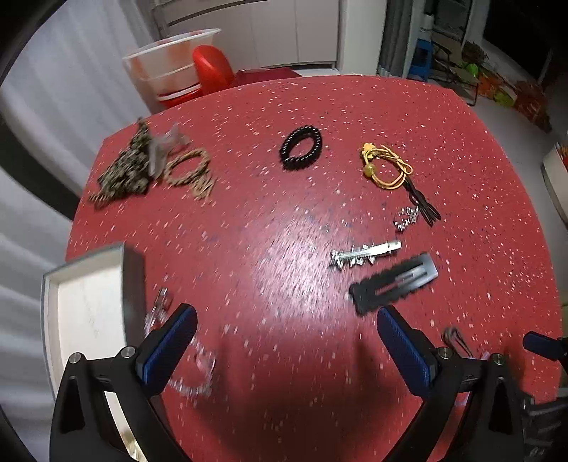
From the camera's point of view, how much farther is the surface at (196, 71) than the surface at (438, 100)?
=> I'd say 218 mm.
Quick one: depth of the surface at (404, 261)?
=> I'd say 167 mm.
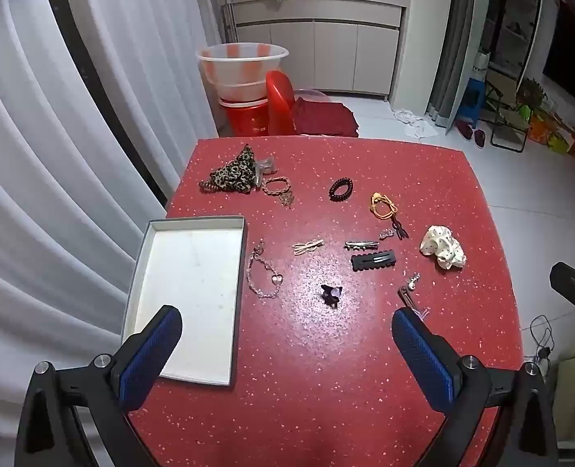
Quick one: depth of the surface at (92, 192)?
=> I'd say 433 mm.
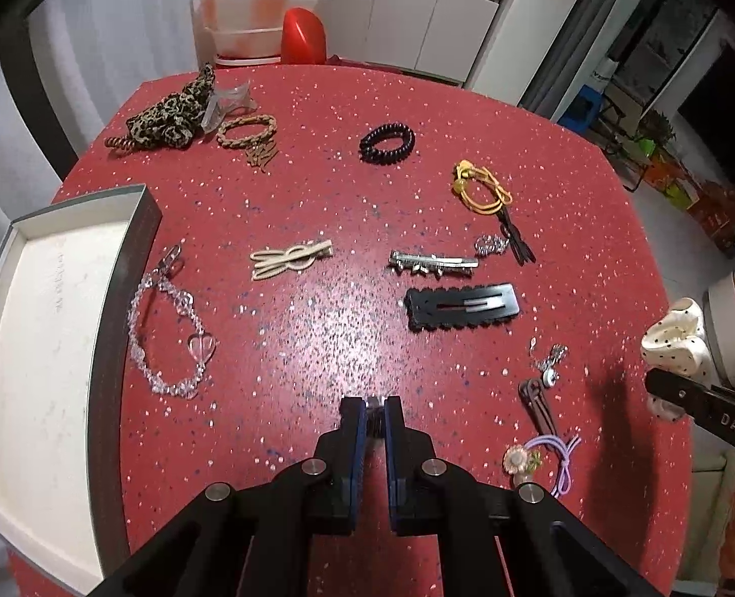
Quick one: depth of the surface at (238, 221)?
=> I'd say 211 mm.
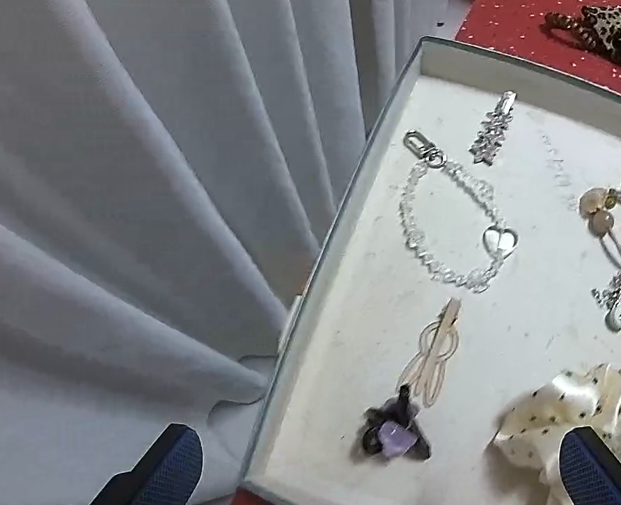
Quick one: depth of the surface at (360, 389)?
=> I'd say 211 mm.
